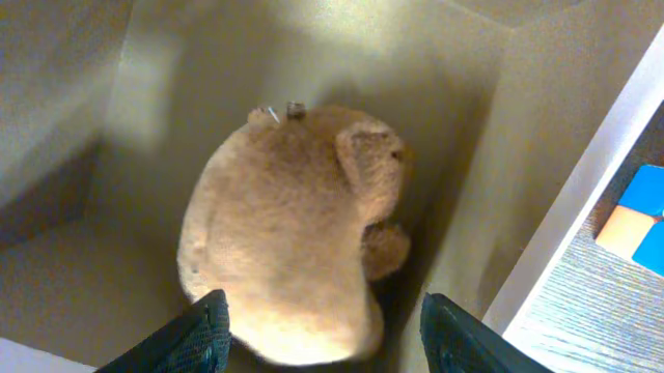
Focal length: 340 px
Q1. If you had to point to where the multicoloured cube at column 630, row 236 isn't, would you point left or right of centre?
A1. left

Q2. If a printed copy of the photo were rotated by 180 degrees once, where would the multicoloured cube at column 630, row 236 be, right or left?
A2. left

